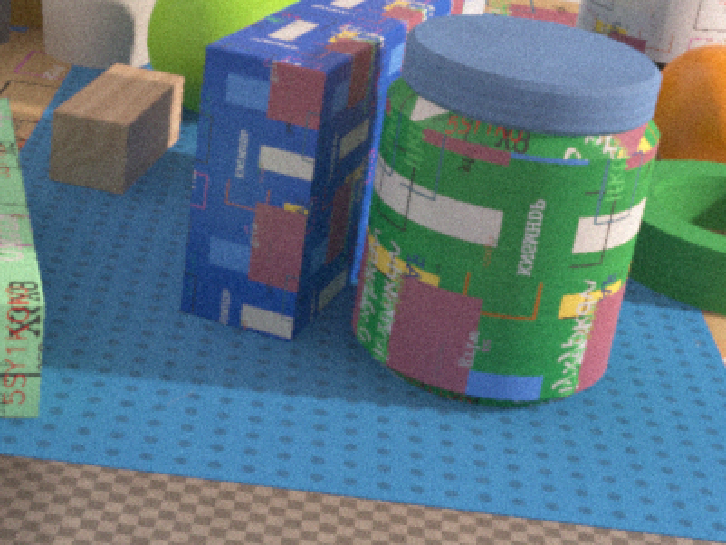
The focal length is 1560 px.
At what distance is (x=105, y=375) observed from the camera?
47.4 centimetres

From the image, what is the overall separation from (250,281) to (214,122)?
53mm

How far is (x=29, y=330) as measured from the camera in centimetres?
43.2

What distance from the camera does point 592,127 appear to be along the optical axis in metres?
0.455

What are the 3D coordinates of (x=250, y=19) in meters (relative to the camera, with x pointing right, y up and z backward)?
(-0.048, 0.108, -0.672)

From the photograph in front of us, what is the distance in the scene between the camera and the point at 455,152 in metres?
0.458

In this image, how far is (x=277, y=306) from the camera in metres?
0.508

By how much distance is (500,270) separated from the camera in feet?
1.529

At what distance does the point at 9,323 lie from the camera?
0.430 m

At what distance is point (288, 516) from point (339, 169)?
1631 millimetres

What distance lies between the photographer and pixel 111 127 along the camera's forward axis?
0.600 m

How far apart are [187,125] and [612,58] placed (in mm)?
263

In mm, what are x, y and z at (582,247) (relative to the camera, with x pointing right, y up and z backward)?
(65, 8, -468)
